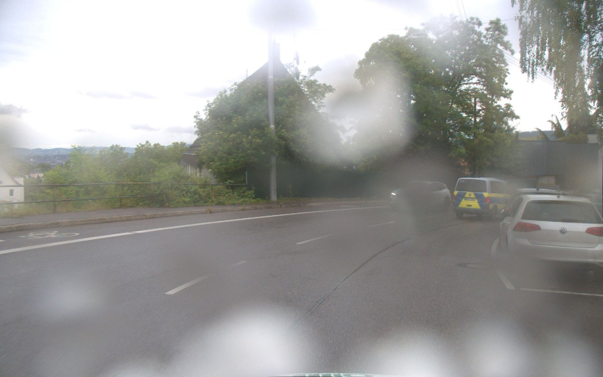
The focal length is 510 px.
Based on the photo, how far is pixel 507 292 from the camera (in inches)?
301

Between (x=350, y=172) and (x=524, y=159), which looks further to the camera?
(x=524, y=159)

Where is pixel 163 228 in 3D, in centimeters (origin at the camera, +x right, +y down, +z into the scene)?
(-397, 114, 1410)

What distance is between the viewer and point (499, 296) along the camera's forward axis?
7302mm

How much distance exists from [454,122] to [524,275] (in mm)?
33820

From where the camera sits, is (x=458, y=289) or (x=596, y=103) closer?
(x=458, y=289)

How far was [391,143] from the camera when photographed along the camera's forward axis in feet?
132

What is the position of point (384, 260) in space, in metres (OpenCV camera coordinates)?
(1.57, 1.45, 10.21)

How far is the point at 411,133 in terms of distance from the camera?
131 feet

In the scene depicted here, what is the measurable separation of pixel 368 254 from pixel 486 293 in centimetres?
381

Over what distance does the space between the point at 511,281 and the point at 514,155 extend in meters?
40.6

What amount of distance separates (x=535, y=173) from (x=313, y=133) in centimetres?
3453

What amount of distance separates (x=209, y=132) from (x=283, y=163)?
14.3 feet

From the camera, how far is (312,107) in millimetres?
28454

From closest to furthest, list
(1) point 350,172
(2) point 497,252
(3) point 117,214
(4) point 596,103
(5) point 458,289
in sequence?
(5) point 458,289 → (2) point 497,252 → (3) point 117,214 → (4) point 596,103 → (1) point 350,172

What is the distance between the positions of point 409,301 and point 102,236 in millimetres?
8074

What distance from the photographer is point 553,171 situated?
54.6 m

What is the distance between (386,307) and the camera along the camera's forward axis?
645cm

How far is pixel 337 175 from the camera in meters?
32.3

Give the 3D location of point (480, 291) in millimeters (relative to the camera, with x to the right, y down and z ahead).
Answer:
(2623, 1524, 7667)

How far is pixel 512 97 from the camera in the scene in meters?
41.3

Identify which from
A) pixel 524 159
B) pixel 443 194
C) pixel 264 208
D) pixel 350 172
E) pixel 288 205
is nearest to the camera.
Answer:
pixel 264 208

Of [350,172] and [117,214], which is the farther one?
[350,172]
